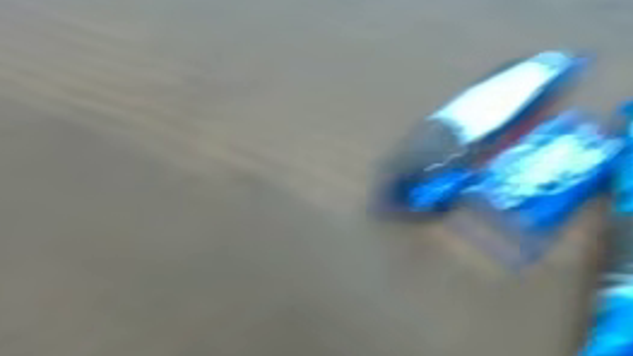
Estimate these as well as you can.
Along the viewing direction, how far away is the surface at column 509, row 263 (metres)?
0.305 m
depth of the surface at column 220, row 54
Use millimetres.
383 mm
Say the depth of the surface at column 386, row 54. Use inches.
15.8 in
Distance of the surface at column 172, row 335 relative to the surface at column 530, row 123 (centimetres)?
18.4 cm
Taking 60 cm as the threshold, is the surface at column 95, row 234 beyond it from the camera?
No
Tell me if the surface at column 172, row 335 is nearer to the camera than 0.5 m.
Yes
